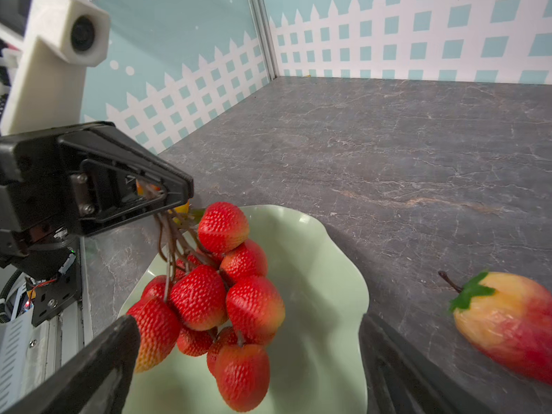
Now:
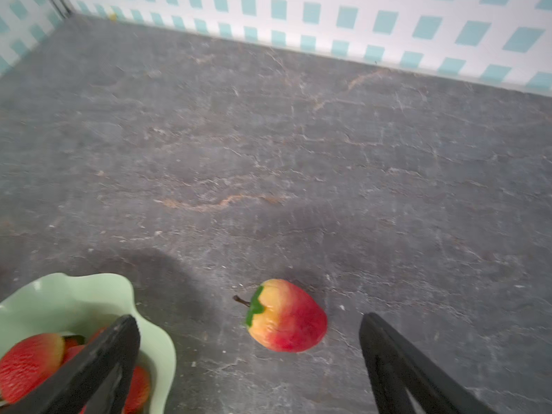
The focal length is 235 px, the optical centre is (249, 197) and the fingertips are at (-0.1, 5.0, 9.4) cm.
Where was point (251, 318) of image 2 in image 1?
[467, 301]
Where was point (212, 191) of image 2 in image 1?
[397, 191]
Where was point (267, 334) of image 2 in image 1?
[500, 323]
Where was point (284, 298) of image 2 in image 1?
[532, 289]
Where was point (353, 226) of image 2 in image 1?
out of view
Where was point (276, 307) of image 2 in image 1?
[517, 294]
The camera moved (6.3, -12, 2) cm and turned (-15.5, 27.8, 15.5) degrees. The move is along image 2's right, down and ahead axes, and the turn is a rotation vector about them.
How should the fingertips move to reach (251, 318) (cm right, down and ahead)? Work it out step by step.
Same point in image 1: (467, 301)
Lens distortion: small
Corrected for the turn = (467, 301) rotated by (15.5, -27.8, -15.5) degrees = (314, 185)
Parallax in y = 185 - 318 = -133 px
Pixels from centre = 185 - 197 = -12 px
Depth = (focal length * move down - pixels from centre * move ahead) / parallax = (235 * (-12) - (-12) * 2) / (-133) = (-2820 - (-24)) / (-133) = -2796 / (-133) = 21.0 cm
Right of the camera ~ 0.2 cm
Down from the camera ~ 10.2 cm
Offset = (right, down, depth) - fingertips = (0.2, 10.2, 21.0) - (-0.1, 5.0, 9.4) = (0.3, 5.2, 11.6) cm
Between the fingers? no
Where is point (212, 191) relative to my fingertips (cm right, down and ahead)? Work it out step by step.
Same point in image 1: (397, 191)
Lens distortion: small
Corrected for the turn = (397, 191) rotated by (15.5, -27.8, -15.5) degrees = (258, 109)
Parallax in y = 109 - 191 = -82 px
Pixels from centre = 109 - 197 = -88 px
Depth = (focal length * move down - pixels from centre * move ahead) / parallax = (235 * (-12) - (-88) * 2) / (-82) = (-2820 - (-176)) / (-82) = -2644 / (-82) = 32.2 cm
Right of the camera = (x - centre x) * depth / focal length = (212 - 249) * 32.2 / 235 = -5.1 cm
Down from the camera = (y - centre y) * depth / focal length = (191 - 197) * 32.2 / 235 = -0.8 cm
Offset = (right, down, depth) - fingertips = (-5.1, -0.8, 32.2) - (-0.1, 5.0, 9.4) = (-5.0, -5.8, 22.8) cm
Between the fingers? no
